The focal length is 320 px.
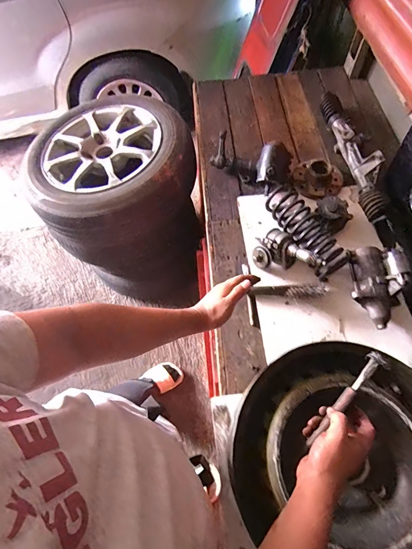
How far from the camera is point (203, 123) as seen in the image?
109.7 cm

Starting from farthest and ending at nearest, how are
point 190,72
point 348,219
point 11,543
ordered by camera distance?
1. point 190,72
2. point 348,219
3. point 11,543

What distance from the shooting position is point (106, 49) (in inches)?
61.66

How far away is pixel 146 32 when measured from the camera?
1544 mm

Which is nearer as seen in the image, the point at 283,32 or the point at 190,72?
the point at 283,32

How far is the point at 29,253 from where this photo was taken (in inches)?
63.44

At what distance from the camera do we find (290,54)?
1.175m

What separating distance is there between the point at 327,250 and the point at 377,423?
1.310 ft

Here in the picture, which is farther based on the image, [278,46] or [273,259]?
[278,46]

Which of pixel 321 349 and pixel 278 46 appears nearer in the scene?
pixel 321 349

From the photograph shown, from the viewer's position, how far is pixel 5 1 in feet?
4.563

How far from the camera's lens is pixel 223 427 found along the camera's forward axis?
66.7 cm

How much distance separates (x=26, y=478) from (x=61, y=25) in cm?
191.7

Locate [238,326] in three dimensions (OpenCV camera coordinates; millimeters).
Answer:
(78, 125, 769)

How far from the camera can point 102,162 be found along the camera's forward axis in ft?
3.348

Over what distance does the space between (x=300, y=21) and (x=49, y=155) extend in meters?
0.970

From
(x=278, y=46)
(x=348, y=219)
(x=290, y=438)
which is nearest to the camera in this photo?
(x=290, y=438)

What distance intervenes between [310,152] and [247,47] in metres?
0.755

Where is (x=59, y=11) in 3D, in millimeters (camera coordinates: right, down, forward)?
(-667, -1196, 1450)

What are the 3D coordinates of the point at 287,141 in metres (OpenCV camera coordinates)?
(0.264, -0.429, 1.030)

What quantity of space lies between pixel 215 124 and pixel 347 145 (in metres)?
0.431

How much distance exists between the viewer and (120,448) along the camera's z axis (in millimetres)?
307

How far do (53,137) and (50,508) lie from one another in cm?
115.0
